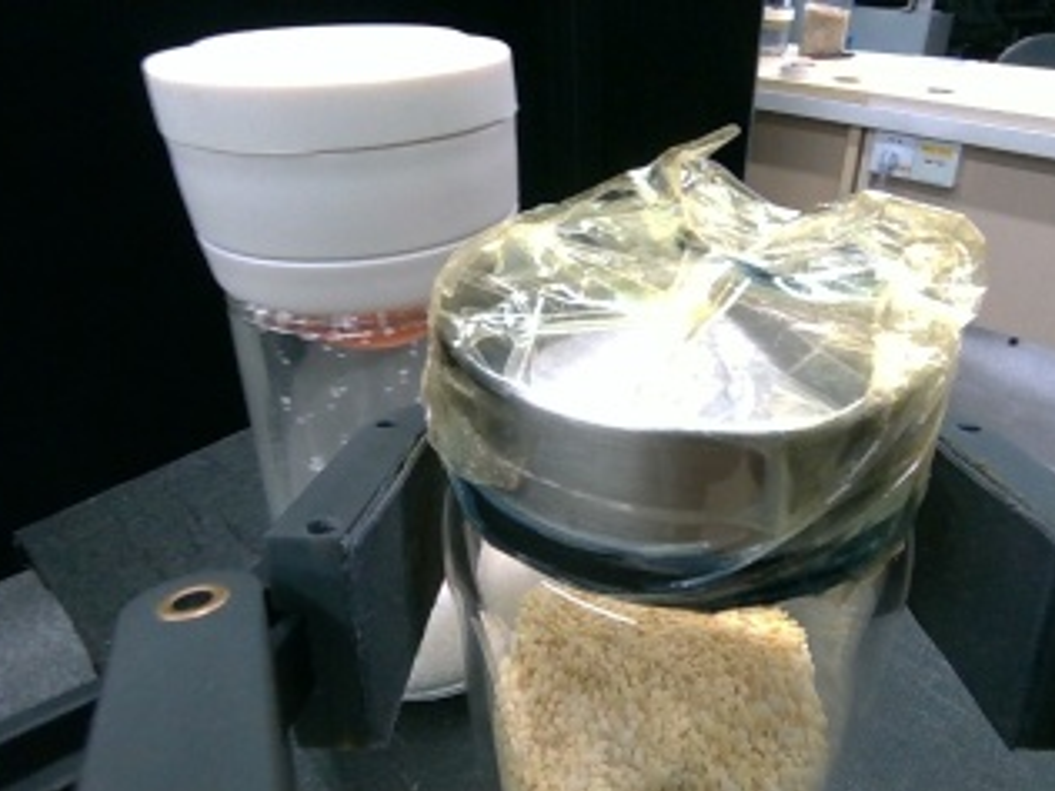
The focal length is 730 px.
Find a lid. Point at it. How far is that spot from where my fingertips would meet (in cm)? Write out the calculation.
Where the fingertips would meet: at (660, 443), depth ≈ 11.2 cm
Lid: at (332, 88), depth ≈ 10.1 cm
Ahead = object depth - fingertip depth = 10.1 - 11.2 = -1.1 cm
Right of the fingertips ≈ -4.7 cm
Down from the fingertips ≈ -5.0 cm
Straight-line distance = sqrt(ahead^2 + right^2 + down^2) = sqrt((-1.1)^2 + (-4.7)^2 + (-5.0)^2) = 6.9 cm
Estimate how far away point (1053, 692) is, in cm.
7.0
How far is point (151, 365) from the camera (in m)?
1.147
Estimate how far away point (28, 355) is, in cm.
101.5
